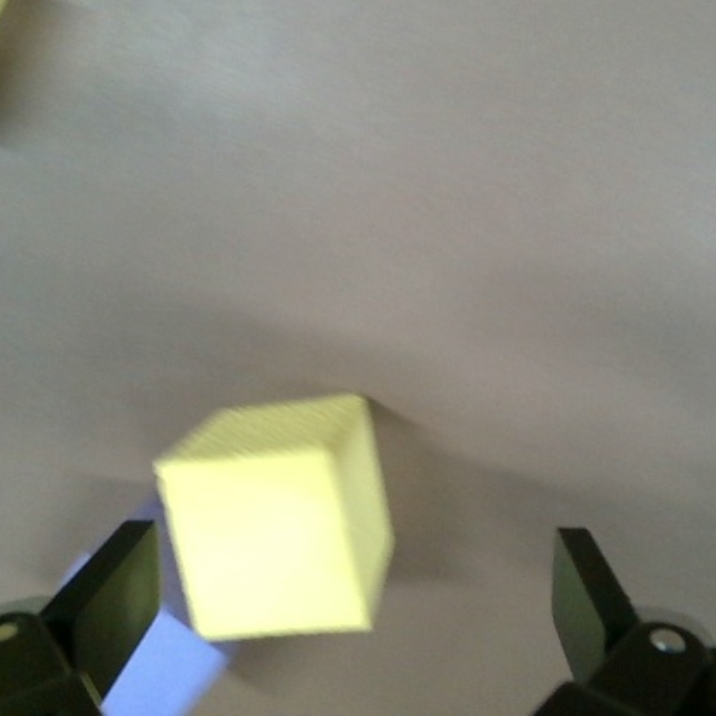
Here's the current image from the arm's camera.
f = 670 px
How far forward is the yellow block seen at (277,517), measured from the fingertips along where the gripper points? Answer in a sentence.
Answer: The approach depth from the fingertips to the yellow block seen at (277,517) is about 52 millimetres.
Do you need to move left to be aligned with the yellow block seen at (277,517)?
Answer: Yes.
